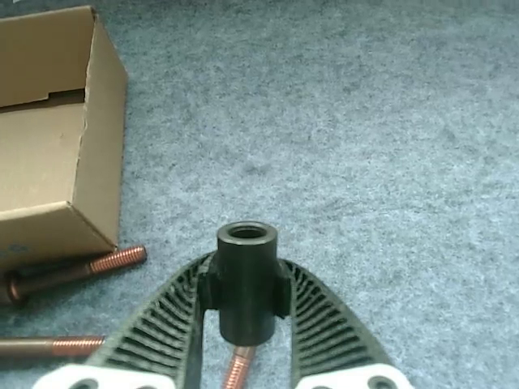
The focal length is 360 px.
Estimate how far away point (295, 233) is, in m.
0.206
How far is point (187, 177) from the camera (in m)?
0.229
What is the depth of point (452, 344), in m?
0.172
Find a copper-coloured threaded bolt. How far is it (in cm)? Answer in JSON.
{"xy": [244, 354], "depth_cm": 16.8}
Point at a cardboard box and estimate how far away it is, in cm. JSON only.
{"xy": [63, 77], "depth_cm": 25.7}
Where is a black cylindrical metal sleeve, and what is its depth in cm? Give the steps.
Position in the image: (246, 258)
Endpoints: (220, 283), (274, 283)
Size in pixels = 274 - 220 = 54 px
Real size ≈ 1.7 cm
Depth = focal length · real size / size in pixels = 360 · 1.7 / 54 = 11.3 cm
